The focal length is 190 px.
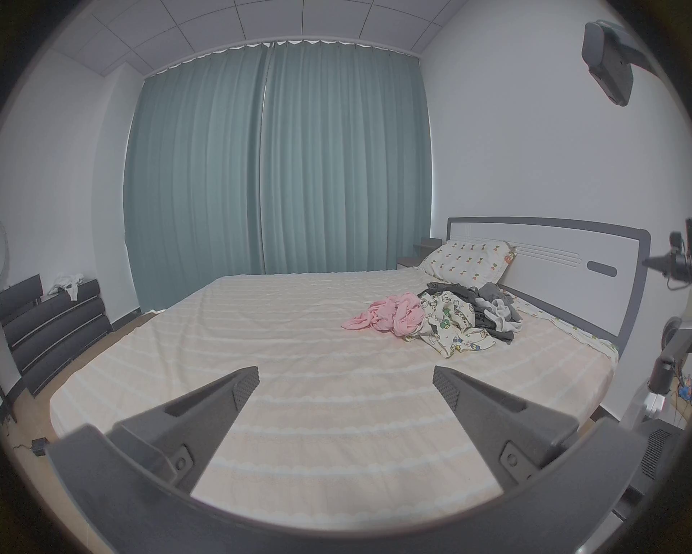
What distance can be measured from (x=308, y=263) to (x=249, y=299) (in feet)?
2.701

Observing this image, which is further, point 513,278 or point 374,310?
point 513,278

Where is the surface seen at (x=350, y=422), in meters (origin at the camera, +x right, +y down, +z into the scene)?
(0.010, 0.272, 0.294)

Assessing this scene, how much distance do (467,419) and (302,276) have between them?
1.351 meters

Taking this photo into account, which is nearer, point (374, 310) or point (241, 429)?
point (241, 429)

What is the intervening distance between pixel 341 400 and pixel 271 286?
36.48 inches

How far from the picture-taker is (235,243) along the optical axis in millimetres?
1498

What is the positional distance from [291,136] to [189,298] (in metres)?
1.510

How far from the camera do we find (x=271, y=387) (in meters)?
0.369

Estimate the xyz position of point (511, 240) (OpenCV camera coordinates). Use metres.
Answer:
(0.998, -0.221, 0.877)

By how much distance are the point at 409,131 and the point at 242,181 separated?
1.685 metres

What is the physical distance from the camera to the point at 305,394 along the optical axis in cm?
35.7

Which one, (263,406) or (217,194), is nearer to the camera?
(263,406)

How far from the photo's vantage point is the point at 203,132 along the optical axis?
3.897 ft

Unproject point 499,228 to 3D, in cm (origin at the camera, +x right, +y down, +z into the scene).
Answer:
(98.8, -31.2, 96.2)

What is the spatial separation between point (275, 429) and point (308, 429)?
0.060 m

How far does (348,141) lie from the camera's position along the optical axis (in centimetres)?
147.0

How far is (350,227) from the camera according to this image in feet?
5.497

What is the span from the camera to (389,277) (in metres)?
1.303

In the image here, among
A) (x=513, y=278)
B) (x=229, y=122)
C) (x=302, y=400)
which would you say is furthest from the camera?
(x=229, y=122)

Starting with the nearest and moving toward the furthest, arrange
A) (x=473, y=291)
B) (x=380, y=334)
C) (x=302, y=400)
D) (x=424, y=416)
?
(x=424, y=416) → (x=302, y=400) → (x=380, y=334) → (x=473, y=291)

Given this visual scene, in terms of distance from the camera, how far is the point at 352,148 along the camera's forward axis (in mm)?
1488

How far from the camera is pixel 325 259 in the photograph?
168.6 cm
